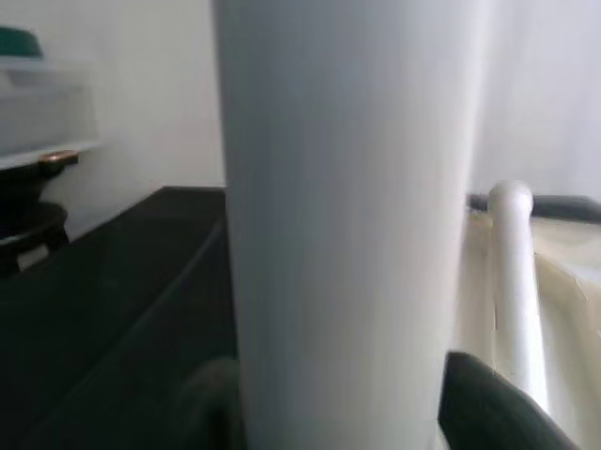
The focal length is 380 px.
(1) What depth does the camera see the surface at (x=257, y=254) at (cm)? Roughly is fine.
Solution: 7 cm, roughly.
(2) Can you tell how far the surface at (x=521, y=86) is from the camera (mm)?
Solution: Maybe 561 mm.
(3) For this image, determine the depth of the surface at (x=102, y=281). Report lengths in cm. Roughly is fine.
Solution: It's 40 cm away.
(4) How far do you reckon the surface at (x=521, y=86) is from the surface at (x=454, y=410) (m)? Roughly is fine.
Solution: About 0.62 m, straight-line.
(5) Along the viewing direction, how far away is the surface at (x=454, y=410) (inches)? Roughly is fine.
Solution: Depth: 3 in.
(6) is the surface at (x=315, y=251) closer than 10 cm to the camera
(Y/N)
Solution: Y
